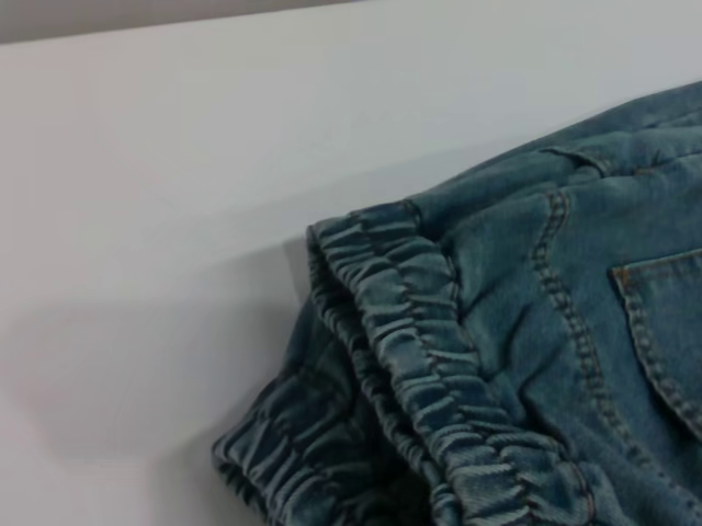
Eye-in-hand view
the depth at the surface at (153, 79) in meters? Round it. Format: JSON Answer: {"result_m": 0.29}
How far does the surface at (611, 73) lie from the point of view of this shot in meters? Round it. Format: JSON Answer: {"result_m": 0.37}
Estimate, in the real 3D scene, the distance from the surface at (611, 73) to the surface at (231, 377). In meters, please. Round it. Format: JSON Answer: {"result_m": 0.27}
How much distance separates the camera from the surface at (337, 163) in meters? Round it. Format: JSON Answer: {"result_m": 0.29}
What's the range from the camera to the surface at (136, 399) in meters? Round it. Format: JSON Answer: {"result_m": 0.22}
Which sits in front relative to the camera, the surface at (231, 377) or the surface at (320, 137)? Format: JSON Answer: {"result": "surface at (231, 377)"}
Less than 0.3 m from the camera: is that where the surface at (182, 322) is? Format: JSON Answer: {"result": true}
